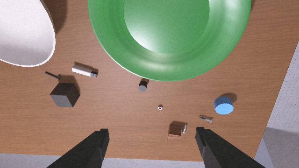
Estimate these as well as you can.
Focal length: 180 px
The camera depth at the plug at x=84, y=71 is 362 mm.
The camera is separated from the nut at x=160, y=107 by 423 mm.
The distance between the lens and the bowl at x=26, y=33 is 327 mm.
The bolt at x=209, y=120 is at a depth of 419 mm.
In camera coordinates, the plate at x=168, y=34 has a depth of 292 mm.
Seen from the camera, of the cap at x=142, y=86 and the point at x=226, y=59 the further one is the cap at x=142, y=86.
